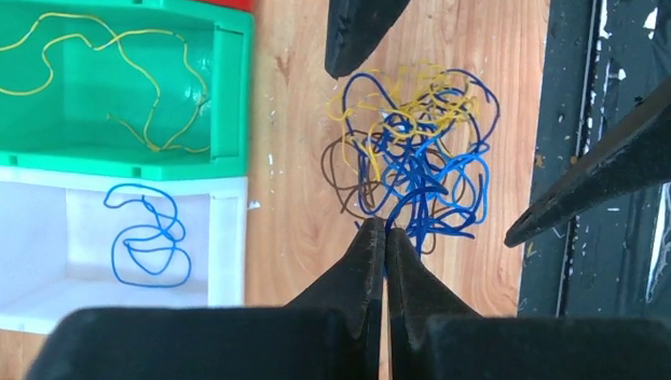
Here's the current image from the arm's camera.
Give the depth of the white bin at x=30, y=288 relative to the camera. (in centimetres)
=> 40.1 cm.
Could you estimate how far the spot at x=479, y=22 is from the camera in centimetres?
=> 34.2 cm.
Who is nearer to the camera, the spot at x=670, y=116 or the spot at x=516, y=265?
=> The spot at x=670, y=116.
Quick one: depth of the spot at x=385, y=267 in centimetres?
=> 10.8 cm.
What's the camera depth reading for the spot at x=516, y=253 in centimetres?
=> 36.6 cm.
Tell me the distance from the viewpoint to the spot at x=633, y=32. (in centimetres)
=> 32.2 cm.
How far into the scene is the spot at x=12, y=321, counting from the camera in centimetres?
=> 36.6 cm.
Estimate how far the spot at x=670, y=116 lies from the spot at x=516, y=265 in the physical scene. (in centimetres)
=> 31.3 cm.
